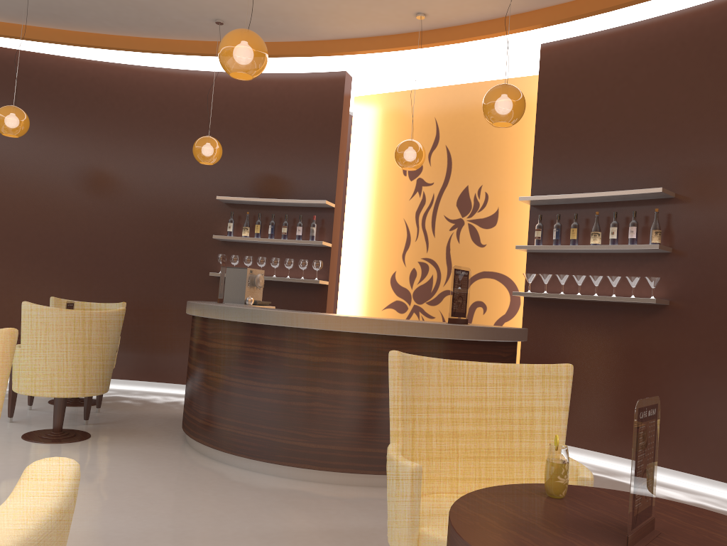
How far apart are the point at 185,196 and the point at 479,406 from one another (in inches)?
223

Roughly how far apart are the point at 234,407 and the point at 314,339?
2.55ft

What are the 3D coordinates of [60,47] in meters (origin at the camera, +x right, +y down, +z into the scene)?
(-3.52, -2.61, 7.33)

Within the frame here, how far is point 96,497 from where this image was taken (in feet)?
11.5

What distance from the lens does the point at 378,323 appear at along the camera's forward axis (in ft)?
13.4

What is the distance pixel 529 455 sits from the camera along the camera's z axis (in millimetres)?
2479

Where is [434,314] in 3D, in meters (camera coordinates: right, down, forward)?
(0.81, 0.47, 7.17)

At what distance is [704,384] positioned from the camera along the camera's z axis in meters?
4.77

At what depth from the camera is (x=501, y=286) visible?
6.80 meters

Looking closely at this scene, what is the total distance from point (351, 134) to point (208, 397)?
5186mm

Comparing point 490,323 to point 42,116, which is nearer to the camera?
point 490,323

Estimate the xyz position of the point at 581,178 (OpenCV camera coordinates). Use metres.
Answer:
(1.96, -0.85, 5.65)

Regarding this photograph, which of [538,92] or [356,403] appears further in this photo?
[538,92]

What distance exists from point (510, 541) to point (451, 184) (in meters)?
6.04

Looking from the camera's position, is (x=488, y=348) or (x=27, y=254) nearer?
(x=488, y=348)

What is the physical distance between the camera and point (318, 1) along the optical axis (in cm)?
595

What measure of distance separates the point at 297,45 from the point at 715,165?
14.2 ft

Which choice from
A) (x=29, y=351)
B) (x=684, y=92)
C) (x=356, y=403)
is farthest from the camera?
(x=684, y=92)

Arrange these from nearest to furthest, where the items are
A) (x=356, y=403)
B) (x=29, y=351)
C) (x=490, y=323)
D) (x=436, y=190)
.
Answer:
1. (x=356, y=403)
2. (x=29, y=351)
3. (x=490, y=323)
4. (x=436, y=190)

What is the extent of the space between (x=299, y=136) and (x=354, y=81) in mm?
1063

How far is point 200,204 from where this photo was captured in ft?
24.3

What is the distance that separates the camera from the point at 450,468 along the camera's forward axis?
8.31ft

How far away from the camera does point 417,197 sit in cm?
741
